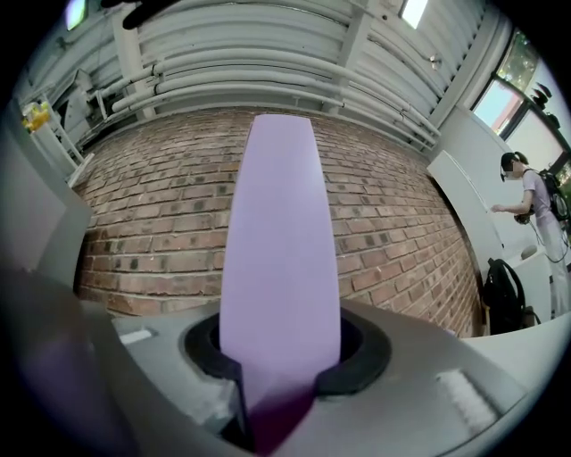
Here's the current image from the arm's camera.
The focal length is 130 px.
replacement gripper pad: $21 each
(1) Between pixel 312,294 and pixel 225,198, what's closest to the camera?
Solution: pixel 312,294
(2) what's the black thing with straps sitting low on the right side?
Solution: it looks like a black backpack.
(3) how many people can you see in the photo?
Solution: there's one person, over on the right.
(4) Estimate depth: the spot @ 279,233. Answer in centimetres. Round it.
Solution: 8
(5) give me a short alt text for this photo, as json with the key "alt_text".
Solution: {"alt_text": "fisheye view of a pale purple gripper part in front of a brick wall, with white pipes overhead"}
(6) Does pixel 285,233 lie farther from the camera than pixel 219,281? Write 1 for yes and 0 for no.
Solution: 0
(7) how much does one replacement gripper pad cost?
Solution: one replacement gripper pad costs $21.
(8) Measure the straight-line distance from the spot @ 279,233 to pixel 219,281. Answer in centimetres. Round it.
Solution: 30
